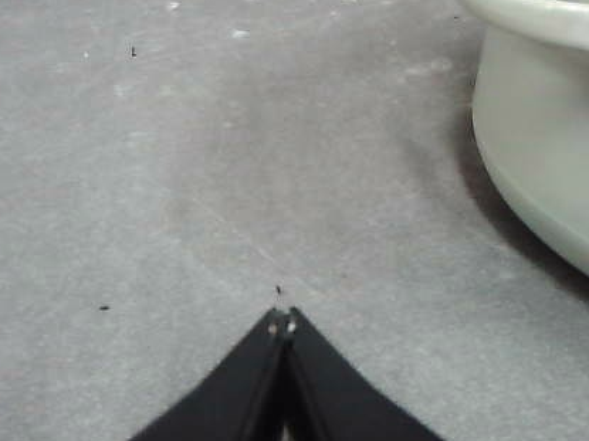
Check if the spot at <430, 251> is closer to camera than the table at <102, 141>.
yes

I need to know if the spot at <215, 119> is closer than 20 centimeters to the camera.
no

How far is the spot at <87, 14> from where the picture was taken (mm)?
about 516 millimeters

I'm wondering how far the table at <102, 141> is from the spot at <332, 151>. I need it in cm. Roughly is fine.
about 13 centimeters

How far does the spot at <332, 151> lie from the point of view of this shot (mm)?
about 346 millimeters

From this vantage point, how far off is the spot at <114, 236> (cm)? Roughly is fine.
about 30 centimeters

